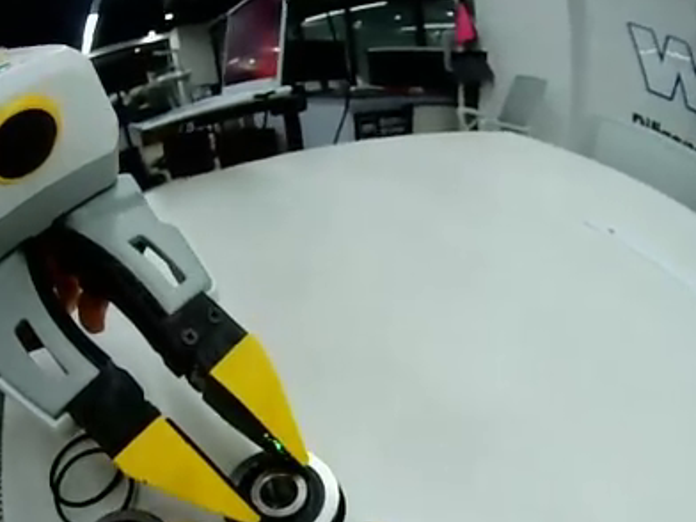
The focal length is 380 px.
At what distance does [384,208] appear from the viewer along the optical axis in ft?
1.275

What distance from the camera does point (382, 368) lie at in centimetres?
18.8

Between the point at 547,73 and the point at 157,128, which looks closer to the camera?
the point at 157,128

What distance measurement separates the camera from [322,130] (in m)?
2.106

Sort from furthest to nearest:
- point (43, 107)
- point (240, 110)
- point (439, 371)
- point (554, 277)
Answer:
point (240, 110) → point (554, 277) → point (439, 371) → point (43, 107)

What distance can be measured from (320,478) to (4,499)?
16.1 cm

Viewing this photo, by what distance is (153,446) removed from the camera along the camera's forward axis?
8.5 centimetres

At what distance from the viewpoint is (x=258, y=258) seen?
293mm

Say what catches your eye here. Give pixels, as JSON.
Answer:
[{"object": "black rings", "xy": [86, 483]}]

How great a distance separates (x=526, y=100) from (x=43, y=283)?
240.5 cm

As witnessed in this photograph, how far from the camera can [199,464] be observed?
0.090 m

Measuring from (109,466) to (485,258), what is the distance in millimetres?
297

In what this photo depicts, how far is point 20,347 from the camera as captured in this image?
3.09 inches

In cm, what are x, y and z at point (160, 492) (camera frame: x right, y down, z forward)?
(-7.5, 9.3, 11.8)

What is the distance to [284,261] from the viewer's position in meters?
0.288

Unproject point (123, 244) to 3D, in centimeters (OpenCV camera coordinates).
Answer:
(-7.4, -0.9, 11.0)

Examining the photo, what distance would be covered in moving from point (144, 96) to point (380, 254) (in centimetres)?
384.3

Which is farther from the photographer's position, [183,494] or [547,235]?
[547,235]
